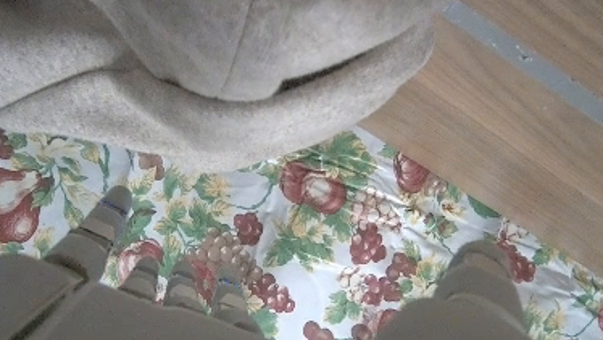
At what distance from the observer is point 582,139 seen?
1.051 feet

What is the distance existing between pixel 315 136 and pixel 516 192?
14.01 inches

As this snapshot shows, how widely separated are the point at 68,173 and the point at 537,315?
28.20 inches

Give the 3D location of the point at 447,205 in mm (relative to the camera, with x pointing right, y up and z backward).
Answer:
(217, -53, -575)

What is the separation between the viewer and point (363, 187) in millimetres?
524

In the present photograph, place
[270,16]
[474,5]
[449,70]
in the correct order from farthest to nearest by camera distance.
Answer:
[449,70]
[474,5]
[270,16]

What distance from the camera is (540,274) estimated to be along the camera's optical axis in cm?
60.1

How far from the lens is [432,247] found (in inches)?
22.37

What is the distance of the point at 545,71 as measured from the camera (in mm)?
272

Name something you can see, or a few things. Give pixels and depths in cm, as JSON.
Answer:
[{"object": "coat", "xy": [203, 21], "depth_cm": 12.0}]

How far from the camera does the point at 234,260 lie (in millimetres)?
486

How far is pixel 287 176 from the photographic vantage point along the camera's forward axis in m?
0.505

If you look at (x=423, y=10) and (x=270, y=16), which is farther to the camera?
(x=423, y=10)

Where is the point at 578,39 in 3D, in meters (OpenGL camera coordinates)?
(0.154, 0.066, -0.238)

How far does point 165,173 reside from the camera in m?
0.469

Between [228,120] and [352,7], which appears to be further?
[228,120]

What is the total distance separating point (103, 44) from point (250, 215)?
0.317 metres

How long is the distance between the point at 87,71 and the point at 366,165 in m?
0.383
